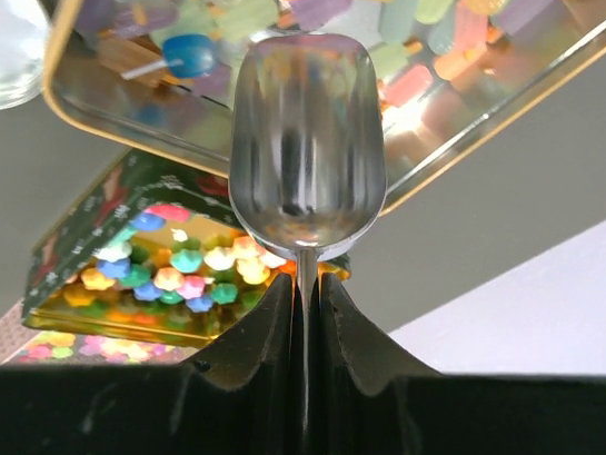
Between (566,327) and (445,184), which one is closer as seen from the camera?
(445,184)

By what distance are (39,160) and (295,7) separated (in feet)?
0.555

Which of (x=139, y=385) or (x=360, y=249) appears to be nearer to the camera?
(x=139, y=385)

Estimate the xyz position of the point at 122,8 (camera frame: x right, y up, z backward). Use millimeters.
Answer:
(-72, 88, -175)

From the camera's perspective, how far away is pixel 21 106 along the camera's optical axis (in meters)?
0.220

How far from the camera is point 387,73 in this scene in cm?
23.3

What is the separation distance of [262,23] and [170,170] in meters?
0.087

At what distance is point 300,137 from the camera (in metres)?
0.138

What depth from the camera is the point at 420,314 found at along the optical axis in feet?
1.987

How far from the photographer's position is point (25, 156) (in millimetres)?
246

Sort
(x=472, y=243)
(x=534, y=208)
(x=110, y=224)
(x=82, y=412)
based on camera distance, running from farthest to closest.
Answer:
(x=472, y=243) > (x=534, y=208) > (x=110, y=224) > (x=82, y=412)

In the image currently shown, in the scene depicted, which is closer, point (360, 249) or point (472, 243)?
point (360, 249)

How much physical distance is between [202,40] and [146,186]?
0.251ft

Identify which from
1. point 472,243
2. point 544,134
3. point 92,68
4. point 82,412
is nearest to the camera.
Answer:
point 82,412

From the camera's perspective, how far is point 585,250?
0.471m

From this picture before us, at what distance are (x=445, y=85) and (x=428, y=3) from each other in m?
0.056

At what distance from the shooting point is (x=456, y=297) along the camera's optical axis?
57.6 cm

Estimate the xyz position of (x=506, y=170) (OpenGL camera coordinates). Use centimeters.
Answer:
(16.5, 4.6, -34.6)

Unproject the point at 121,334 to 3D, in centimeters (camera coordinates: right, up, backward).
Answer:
(-14.9, -8.8, -36.4)

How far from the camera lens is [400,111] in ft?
0.844

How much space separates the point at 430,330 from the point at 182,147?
0.496m

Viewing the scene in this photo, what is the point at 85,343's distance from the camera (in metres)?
0.454

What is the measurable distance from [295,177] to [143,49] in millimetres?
106
